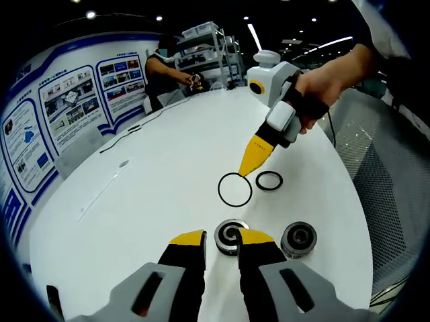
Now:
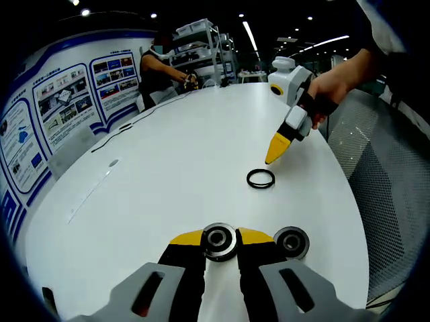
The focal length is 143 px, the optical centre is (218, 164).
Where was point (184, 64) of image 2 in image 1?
[190, 66]
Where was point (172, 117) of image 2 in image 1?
[181, 120]
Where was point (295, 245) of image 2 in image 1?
[303, 239]
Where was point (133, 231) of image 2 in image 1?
[147, 229]
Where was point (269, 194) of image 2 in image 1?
[277, 196]
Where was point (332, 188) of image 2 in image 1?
[337, 188]
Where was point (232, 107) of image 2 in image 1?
[240, 110]
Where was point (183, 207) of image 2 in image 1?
[197, 206]
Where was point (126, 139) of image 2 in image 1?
[135, 141]
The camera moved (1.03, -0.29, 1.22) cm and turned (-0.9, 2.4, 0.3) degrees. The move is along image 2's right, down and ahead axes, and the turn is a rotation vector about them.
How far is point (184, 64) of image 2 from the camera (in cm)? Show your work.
In image 1: (190, 66)
Lens distortion: too large to triangulate
Depth ≈ 193.5 cm
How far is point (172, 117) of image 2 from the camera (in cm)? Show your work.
In image 1: (181, 120)
Lens distortion: small
Without the rotation = (181, 120) rotated by (0.9, -2.4, -0.3) degrees = (174, 117)
Shift in x = 174 − 172 = 2 px, too small to triangulate
Depth ≈ 62.6 cm
